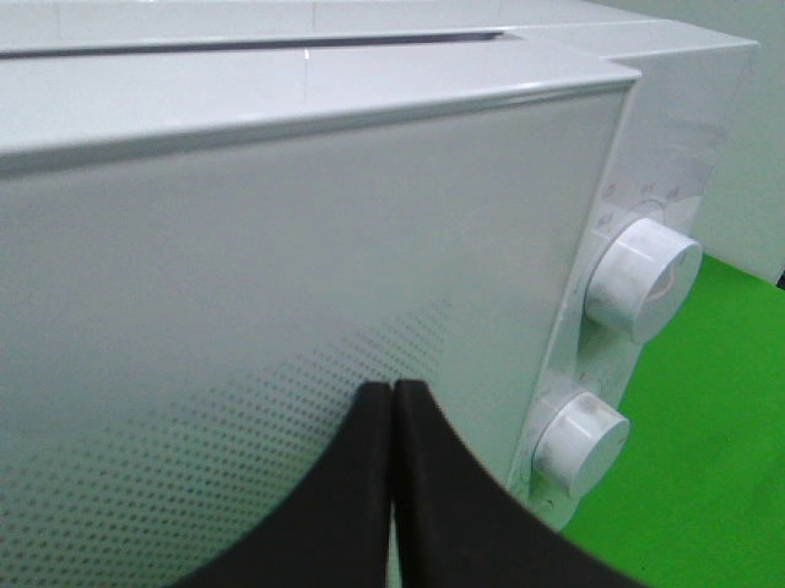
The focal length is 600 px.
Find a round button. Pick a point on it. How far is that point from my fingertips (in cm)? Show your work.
Where the fingertips would meet: at (389, 426), depth ≈ 12.1 cm
Round button: at (642, 281), depth ≈ 18.3 cm
Forward = object depth - fingertip depth = 18.3 - 12.1 = 6.2 cm
Right of the fingertips ≈ 7.6 cm
Down from the fingertips ≈ -2.8 cm
Straight-line distance = √(forward² + right² + down²) = √(6.2² + 7.6² + (-2.8)²) = 10.2 cm
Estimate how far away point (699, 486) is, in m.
0.386
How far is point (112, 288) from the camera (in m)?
0.075
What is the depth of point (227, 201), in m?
0.081
